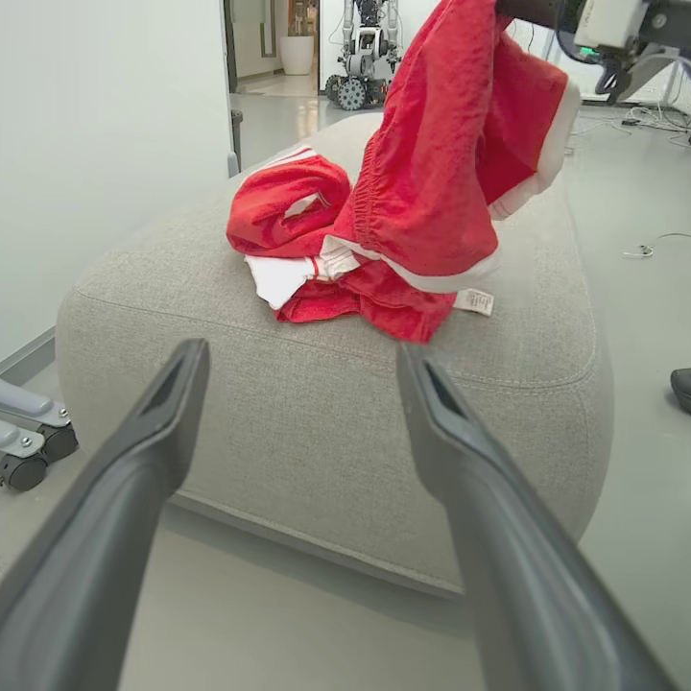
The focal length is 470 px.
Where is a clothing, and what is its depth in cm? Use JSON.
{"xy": [464, 152], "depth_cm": 27.3}
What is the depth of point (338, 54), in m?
3.72
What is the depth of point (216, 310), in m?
0.43
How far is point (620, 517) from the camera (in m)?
0.61
